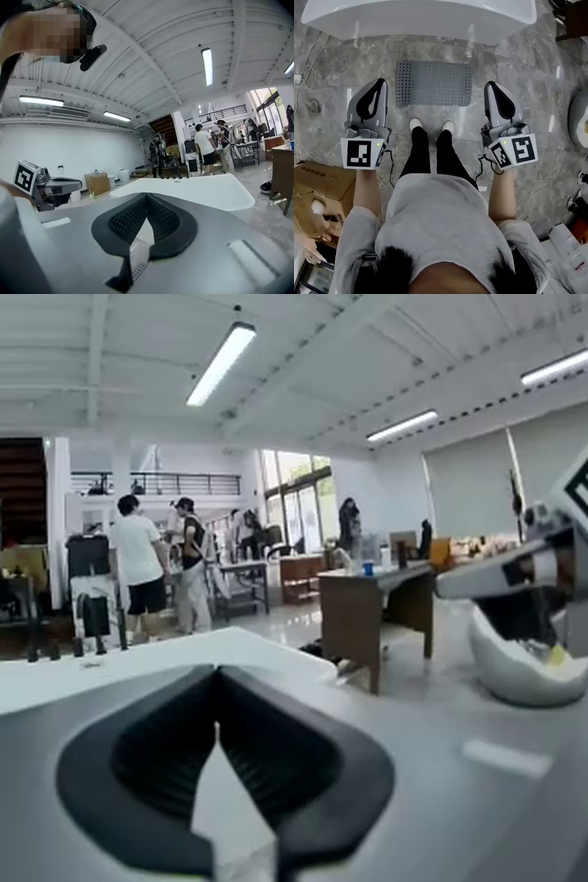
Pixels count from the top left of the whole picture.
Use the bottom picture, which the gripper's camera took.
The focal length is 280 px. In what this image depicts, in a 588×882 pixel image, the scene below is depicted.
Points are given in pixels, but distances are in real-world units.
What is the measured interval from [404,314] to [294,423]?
237.8 centimetres

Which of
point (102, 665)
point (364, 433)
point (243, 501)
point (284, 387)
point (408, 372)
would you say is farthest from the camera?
point (243, 501)

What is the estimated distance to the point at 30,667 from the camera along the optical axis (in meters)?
0.796

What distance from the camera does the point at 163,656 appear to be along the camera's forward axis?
1.077m

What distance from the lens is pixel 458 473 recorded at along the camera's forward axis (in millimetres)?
4575

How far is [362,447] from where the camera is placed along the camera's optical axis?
5.097m

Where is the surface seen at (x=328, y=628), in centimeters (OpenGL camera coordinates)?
(23.7, -27.3, -197.0)

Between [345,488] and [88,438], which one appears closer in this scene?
[88,438]

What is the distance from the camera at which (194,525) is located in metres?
2.683

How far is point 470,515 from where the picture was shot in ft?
15.295

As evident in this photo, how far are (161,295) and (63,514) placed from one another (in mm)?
3421

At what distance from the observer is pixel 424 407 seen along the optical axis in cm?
356.4

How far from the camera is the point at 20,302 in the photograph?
62.3cm

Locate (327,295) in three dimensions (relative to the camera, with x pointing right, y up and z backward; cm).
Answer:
(43.3, 216.4, -147.5)

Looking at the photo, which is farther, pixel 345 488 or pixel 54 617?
pixel 345 488

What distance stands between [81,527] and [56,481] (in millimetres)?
1552

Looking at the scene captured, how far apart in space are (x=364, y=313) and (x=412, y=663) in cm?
266.8
